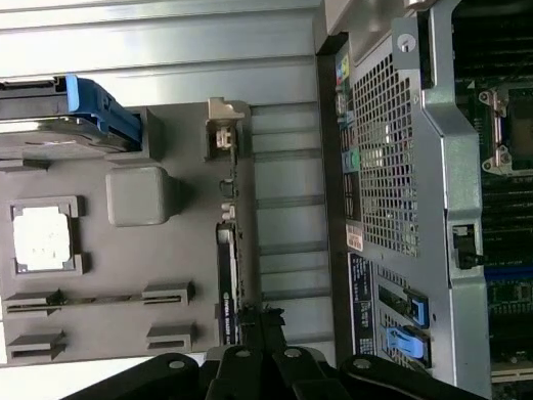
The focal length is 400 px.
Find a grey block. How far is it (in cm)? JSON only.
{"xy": [141, 193], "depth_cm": 19.6}
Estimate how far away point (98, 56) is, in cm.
33.8
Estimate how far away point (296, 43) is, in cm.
33.8
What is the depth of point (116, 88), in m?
0.339
